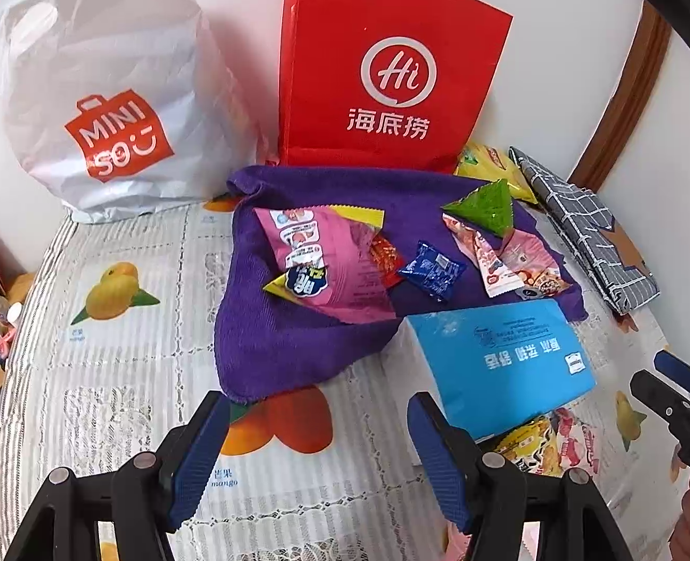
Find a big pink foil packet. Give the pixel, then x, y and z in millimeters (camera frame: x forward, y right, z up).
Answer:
(330, 260), at (204, -9, 13)

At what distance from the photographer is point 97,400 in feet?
0.540

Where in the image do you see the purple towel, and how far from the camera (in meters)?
(273,348), 0.186 meters

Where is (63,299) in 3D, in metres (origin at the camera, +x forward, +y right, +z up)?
(0.209, -0.259, -0.009)

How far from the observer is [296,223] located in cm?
21.4

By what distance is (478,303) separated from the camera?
0.924 feet

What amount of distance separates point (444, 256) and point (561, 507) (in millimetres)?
258

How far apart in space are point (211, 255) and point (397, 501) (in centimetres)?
24.7

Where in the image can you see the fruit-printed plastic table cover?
[116, 369]

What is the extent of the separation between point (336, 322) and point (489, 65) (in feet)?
1.099

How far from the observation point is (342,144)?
34.1 cm

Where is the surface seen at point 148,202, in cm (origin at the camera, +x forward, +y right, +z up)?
(29.1, -20.8, 9.0)

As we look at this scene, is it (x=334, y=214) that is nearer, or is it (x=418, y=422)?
(x=418, y=422)

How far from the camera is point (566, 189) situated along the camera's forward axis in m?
0.532

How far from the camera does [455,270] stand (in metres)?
0.287

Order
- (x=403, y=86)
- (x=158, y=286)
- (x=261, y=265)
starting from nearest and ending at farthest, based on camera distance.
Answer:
(x=261, y=265) → (x=158, y=286) → (x=403, y=86)

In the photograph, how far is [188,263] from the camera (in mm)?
259

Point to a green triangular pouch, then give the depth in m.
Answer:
[482,208], 0.348 m

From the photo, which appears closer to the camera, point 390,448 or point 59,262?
point 390,448

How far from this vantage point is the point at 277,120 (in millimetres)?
384

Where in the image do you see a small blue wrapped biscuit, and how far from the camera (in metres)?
(432, 267), 0.274 metres

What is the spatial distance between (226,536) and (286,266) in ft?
0.582
